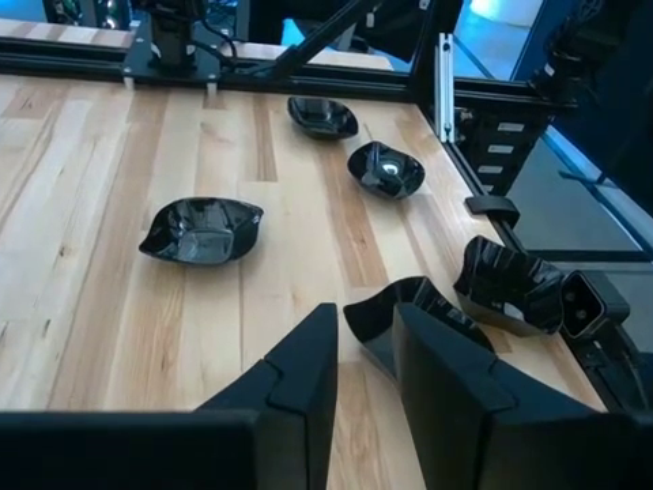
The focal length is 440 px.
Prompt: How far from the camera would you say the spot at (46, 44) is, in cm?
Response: 61.1 centimeters

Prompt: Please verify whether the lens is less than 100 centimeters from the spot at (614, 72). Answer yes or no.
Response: No

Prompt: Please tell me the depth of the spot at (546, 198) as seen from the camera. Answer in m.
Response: 2.264 meters

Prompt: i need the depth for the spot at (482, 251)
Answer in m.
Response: 0.402 meters

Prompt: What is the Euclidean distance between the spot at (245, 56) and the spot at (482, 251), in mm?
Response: 511 millimeters

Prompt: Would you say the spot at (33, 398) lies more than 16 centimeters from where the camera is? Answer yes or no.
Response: Yes

